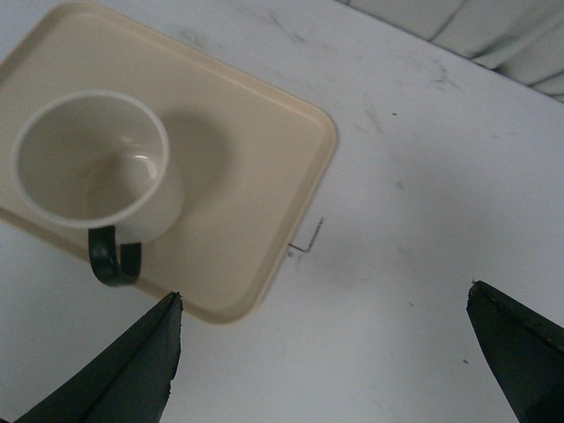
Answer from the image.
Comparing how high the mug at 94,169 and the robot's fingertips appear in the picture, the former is higher.
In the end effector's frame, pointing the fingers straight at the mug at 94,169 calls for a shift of 170 millimetres to the left and 46 millimetres down.
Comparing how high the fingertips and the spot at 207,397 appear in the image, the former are higher.
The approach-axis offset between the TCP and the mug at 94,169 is 202 millimetres.
